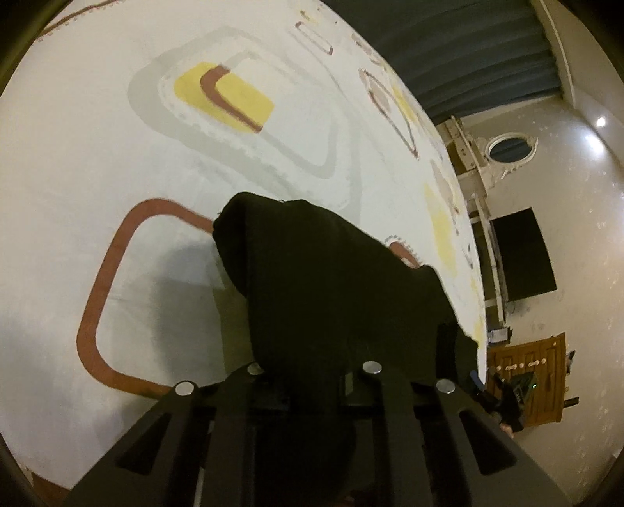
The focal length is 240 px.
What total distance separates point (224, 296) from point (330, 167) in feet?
0.512

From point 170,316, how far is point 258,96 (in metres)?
0.183

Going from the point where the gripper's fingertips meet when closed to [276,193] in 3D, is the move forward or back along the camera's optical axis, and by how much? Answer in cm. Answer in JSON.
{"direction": "forward", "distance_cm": 2.5}

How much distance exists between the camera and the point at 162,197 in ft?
0.323

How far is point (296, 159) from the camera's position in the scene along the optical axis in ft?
0.589

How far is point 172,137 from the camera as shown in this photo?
4.19 inches

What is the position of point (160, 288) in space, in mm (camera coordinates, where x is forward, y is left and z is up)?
(91, 69, -12)

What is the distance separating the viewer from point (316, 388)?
7.8cm

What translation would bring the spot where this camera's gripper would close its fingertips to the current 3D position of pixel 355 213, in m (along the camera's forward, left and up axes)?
(0.092, -0.039, 0.081)

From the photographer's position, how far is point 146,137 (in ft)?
0.309

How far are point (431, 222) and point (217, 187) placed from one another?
1.369ft

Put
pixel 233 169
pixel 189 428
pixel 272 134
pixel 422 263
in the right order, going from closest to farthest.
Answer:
pixel 189 428
pixel 233 169
pixel 272 134
pixel 422 263

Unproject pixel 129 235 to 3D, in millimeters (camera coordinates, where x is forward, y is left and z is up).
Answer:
(84, 83, 12)

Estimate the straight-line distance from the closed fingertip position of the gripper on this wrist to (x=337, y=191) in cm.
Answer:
12.9

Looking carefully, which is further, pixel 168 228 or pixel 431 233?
pixel 431 233

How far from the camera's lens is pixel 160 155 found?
100 mm

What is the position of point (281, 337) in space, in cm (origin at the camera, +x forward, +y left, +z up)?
(8.9, 1.3, -2.9)

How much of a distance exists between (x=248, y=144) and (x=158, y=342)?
134mm

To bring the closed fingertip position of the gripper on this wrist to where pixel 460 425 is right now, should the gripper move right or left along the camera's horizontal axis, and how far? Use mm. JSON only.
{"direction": "right", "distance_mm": 42}

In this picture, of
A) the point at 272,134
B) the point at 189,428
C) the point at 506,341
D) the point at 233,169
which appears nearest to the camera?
the point at 189,428

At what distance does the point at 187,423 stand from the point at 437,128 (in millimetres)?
3448

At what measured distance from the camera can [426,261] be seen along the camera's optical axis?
1.152ft

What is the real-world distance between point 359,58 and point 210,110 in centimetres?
63.7

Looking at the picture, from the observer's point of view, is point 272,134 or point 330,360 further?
point 272,134

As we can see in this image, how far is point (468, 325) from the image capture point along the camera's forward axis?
532mm

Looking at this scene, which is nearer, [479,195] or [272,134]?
[272,134]

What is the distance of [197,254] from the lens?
10.7cm
